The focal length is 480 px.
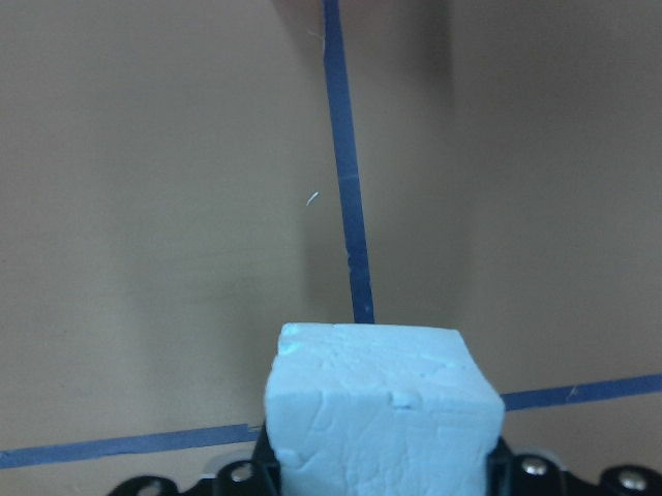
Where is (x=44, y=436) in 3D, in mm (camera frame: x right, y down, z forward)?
(-147, 95, 243)

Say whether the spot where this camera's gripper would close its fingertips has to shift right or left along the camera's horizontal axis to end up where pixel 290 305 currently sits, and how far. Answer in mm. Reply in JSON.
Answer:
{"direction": "left", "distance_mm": 34}

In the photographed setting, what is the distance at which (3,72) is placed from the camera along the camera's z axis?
0.21m

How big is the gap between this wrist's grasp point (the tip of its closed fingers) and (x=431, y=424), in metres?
0.04

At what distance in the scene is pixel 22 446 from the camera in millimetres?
244

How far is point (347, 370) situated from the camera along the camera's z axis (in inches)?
5.21

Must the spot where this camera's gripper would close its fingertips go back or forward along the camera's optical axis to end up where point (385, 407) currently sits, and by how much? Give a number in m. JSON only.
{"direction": "back", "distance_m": 0.038}

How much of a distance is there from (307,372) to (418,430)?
0.107 feet

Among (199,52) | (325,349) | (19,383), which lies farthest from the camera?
(19,383)

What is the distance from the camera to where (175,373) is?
0.783 feet

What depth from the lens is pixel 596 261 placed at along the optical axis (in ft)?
0.76

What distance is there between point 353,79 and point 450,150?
0.182 ft

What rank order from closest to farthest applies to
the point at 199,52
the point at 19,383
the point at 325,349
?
the point at 325,349, the point at 199,52, the point at 19,383

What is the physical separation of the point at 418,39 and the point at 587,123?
0.287 feet

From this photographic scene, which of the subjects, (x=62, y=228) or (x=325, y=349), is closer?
(x=325, y=349)

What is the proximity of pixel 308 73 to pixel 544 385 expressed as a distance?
0.628ft

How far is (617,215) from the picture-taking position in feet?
0.75

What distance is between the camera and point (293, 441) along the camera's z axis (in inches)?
4.76

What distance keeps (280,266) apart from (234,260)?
0.02 m

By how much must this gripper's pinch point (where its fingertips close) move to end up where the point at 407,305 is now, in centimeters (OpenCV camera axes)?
(2.3, -3.0, 7.5)

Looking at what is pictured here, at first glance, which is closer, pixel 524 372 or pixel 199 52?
pixel 199 52

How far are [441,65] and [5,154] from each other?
0.20 metres

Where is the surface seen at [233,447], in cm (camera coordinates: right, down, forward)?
(-5.1, 10.2, 24.6)

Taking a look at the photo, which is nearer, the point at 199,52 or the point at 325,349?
the point at 325,349

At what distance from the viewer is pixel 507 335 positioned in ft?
0.78

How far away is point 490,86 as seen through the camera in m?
0.22

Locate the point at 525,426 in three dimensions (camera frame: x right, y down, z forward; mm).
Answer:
(99, 91, 246)
